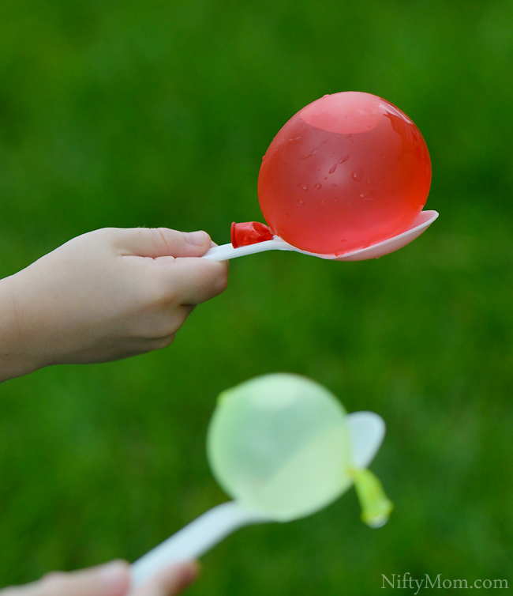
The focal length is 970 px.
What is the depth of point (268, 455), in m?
0.38
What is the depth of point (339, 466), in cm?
38.1
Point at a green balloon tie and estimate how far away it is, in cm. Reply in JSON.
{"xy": [372, 498], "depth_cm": 36.2}
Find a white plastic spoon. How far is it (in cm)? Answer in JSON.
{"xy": [274, 462], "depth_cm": 37.6}
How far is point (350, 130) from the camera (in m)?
0.38
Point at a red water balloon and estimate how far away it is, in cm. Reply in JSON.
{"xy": [345, 174], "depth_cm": 38.0}
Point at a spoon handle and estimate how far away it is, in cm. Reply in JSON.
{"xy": [195, 539], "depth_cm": 34.9}
